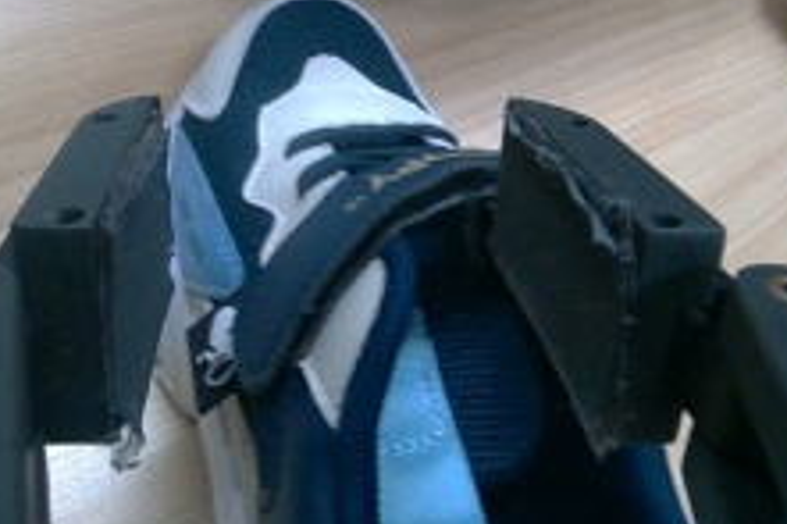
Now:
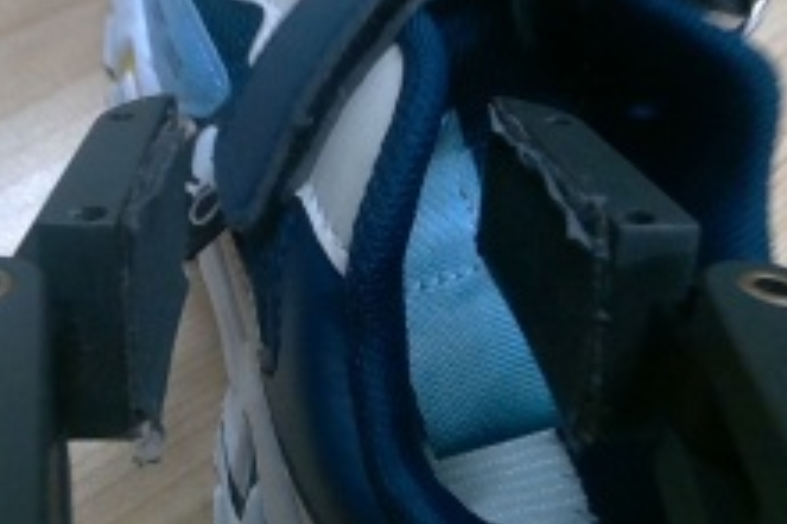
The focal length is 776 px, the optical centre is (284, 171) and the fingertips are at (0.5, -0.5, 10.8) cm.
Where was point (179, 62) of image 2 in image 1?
[201, 250]
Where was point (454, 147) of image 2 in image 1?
[419, 337]
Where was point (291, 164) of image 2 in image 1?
[297, 341]
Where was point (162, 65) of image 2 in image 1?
[186, 252]
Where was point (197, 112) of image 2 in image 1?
[215, 294]
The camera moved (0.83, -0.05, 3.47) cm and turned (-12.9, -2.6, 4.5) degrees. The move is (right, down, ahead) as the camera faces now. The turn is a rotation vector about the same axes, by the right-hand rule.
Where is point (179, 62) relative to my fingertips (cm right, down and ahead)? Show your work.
Match in image 1: (201, 250)
Lens distortion: small
Corrected for the turn = (201, 250) rotated by (12.9, 2.6, -4.5) degrees = (236, 80)
Shift in x = 236 − 179 = 57 px
Pixels from centre = 236 − 284 = -48 px
Depth = (focal length × move right − pixels from centre × move ahead) / shift = (776 × 0.83 − (-48) × 3.47) / 57 = (644.08 − (-166.56)) / 57 = 810.64 / 57 = 14.2 cm
Right of the camera = (x − centre x) × depth / focal length = (179 − 284) × 14.2 / 776 = -1.9 cm
Down from the camera = (y − centre y) × depth / focal length = (62 − 171) × 14.2 / 776 = -2.0 cm
Offset = (right, down, depth) − fingertips = (-1.9, -2.0, 14.2) − (0.5, -0.5, 10.8) = (-2.4, -1.5, 3.4) cm
Between the fingers? no
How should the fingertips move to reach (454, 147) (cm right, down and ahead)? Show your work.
Match in image 1: (419, 337)
Lens distortion: small
Corrected for the turn = (419, 337) rotated by (12.9, 2.6, -4.5) degrees = (458, 148)
Shift in x = 458 − 454 = 4 px, too small to triangulate
Estimated depth ≈ 11.8 cm
Right of the camera = (x − centre x) × depth / focal length = (454 − 284) × 11.8 / 776 = 2.6 cm
Down from the camera = (y − centre y) × depth / focal length = (147 − 171) × 11.8 / 776 = -0.4 cm
Offset = (right, down, depth) − fingertips = (2.6, -0.4, 11.8) − (0.5, -0.5, 10.8) = (2.1, 0.1, 1.0) cm
Between the fingers? maybe
